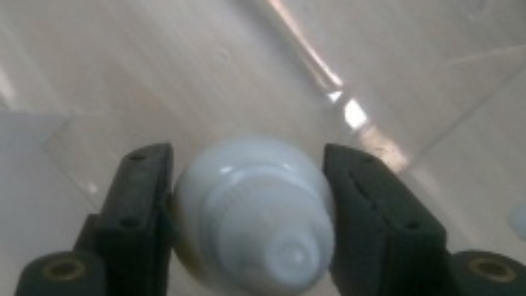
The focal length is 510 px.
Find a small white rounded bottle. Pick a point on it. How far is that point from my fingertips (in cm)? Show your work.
Where the fingertips would meet: at (239, 180), depth ≈ 11.2 cm
Small white rounded bottle: at (250, 222), depth ≈ 7.7 cm
Forward = object depth - fingertip depth = 7.7 - 11.2 = -3.5 cm
Right of the fingertips ≈ -0.1 cm
Down from the fingertips ≈ 0.4 cm
Total distance = √(forward² + right² + down²) = √((-3.5)² + (-0.1)² + 0.4²) = 3.5 cm
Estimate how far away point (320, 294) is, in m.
0.19
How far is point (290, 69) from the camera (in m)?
0.18
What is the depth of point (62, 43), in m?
0.18
